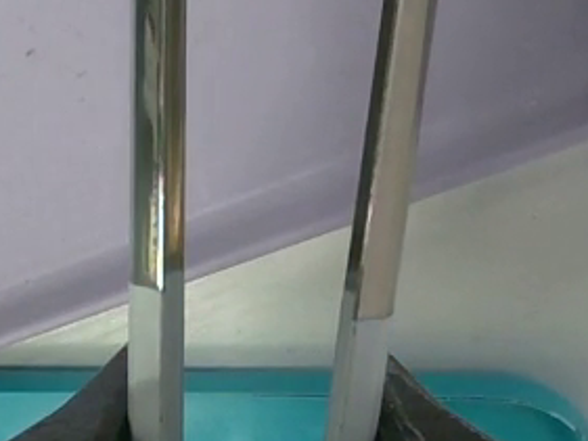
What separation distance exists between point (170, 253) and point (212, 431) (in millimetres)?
101

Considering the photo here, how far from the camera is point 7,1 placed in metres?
0.17

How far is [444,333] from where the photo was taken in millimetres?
185

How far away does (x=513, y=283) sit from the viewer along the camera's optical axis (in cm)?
18.0

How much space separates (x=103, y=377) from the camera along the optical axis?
120mm

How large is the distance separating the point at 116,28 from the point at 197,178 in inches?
1.27

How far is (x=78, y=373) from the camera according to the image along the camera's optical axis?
0.20 meters

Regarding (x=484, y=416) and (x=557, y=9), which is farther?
(x=484, y=416)

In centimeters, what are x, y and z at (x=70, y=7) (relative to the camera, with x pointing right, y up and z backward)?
(-4.2, 3.9, -16.8)

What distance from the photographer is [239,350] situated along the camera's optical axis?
0.19m

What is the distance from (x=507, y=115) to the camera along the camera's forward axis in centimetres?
16.6

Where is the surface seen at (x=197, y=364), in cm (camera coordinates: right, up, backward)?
(-2.1, -3.1, -19.3)

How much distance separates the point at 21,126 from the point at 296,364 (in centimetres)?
7.4

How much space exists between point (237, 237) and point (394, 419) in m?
0.08

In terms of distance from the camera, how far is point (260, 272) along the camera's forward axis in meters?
0.18

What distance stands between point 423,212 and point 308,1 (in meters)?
0.05

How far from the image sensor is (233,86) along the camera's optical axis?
0.557 feet

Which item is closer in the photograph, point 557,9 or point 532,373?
point 557,9

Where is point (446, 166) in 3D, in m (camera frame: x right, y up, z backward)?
(0.028, 0.010, -0.169)

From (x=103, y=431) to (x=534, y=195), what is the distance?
0.10m
